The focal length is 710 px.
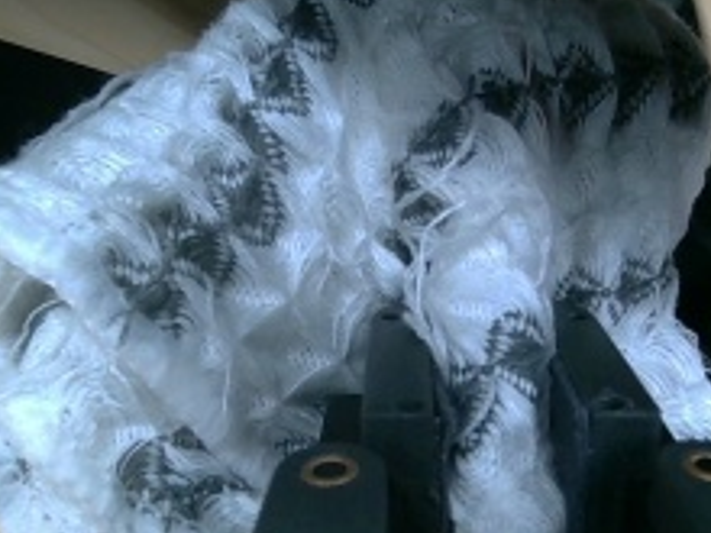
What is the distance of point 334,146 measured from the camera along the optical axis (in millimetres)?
95

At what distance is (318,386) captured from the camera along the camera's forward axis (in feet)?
0.295

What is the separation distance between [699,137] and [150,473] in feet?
0.291

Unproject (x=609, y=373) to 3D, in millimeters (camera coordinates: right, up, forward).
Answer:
(29, -12, 77)

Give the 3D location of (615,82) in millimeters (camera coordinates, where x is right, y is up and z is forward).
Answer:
(38, 26, 100)

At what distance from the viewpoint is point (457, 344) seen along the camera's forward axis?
0.280ft

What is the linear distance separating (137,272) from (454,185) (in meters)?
0.041

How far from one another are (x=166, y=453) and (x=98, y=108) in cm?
4.6

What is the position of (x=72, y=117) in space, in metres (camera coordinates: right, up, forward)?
(-0.036, 0.019, 0.094)

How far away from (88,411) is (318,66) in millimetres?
52

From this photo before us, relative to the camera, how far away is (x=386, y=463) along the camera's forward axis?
0.073 meters

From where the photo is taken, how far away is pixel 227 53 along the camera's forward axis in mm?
97

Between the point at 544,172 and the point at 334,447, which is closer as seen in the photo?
the point at 334,447

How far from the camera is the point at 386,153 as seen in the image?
0.095m

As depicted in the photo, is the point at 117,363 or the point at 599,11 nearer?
the point at 117,363

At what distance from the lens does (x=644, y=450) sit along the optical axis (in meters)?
0.070

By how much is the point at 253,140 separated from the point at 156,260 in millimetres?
20

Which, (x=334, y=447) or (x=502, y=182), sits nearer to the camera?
(x=334, y=447)

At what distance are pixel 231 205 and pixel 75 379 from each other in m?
0.028

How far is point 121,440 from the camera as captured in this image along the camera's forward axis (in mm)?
79

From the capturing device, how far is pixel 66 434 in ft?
0.255
